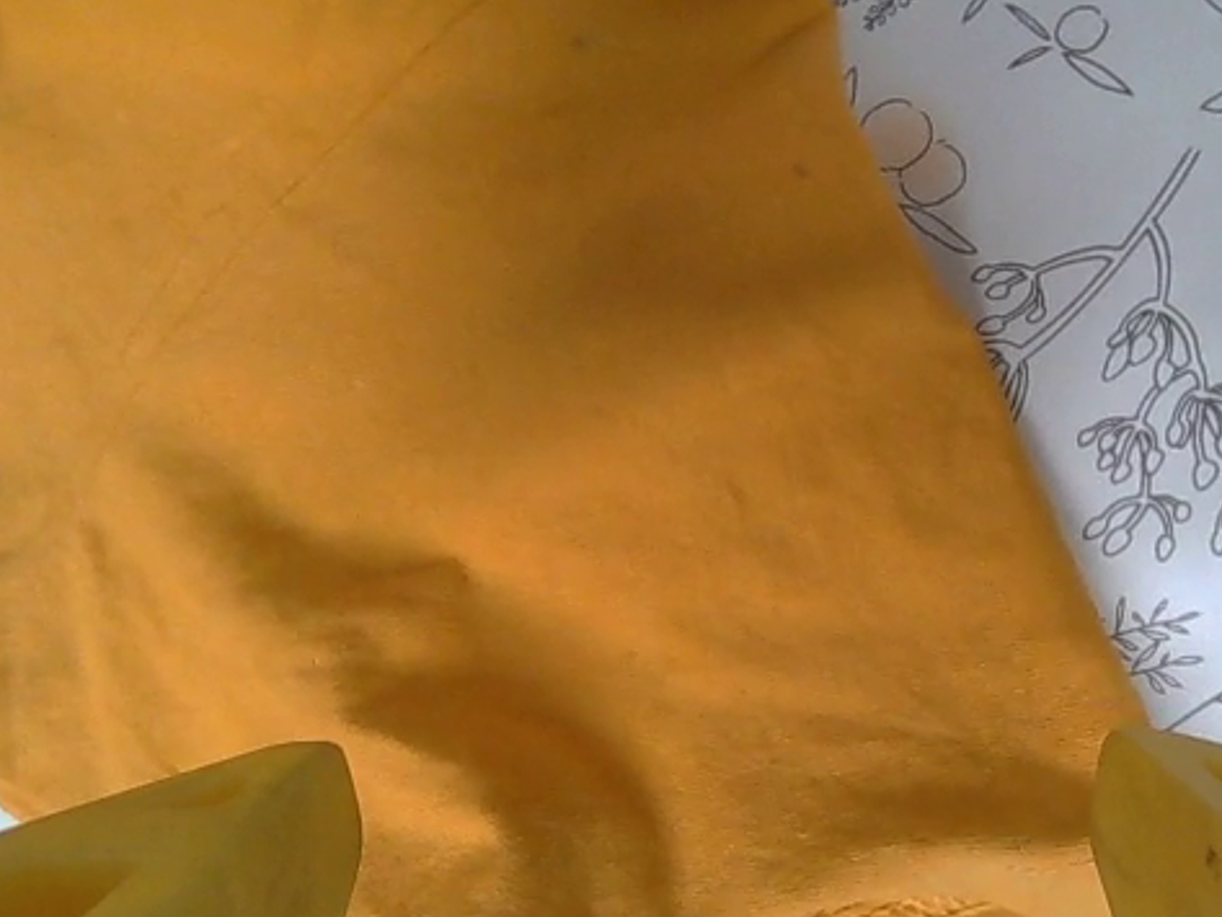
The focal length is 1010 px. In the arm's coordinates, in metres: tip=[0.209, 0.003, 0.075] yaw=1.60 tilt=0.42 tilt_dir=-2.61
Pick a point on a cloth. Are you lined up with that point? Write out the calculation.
Cloth: at (450, 352)
Going straight down, the gripper lands at: (803, 609)
Gap right in the picture ≈ -0.054 m
Gap up in the picture ≈ 0.039 m
Picture right, in the arm's axes = (cos(yaw), sin(yaw)) = (cos(1.60), sin(1.60)) = (-0.029, 1.000)
Picture up, in the arm's axes = (-sin(yaw), cos(yaw)) = (-1.000, -0.029)
Move = gap right × picture right + gap up × picture up = -0.054 × (-0.029, 1.000) + 0.039 × (-1.000, -0.029) = (-0.037, -0.055) m
New position = tip + move = (0.209, 0.003) + (-0.037, -0.055) = (0.172, -0.052) m
Length of the move = √((-0.037)² + (-0.055)²) = 0.066 m
Lined up (within 0.02 m)? 0.066 ≥ 0.02, so no
